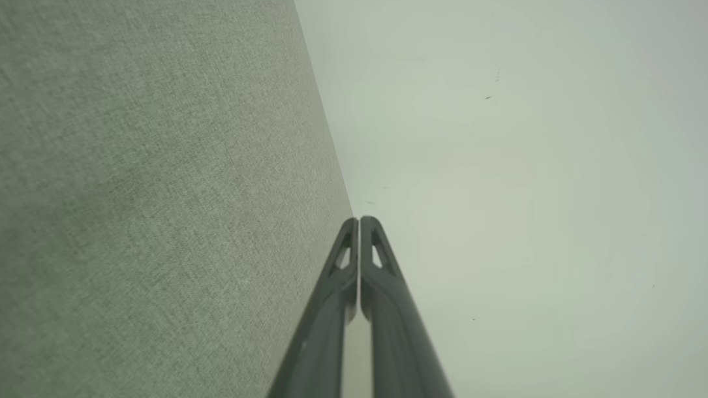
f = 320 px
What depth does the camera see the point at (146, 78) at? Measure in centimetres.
About 16.5 cm
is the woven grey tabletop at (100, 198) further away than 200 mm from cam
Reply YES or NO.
NO
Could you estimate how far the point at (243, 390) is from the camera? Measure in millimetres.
About 199 mm
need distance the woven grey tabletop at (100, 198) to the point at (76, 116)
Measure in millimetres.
About 35 mm
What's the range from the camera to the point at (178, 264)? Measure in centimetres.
About 16.7 cm
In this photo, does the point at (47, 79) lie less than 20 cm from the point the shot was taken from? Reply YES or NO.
YES
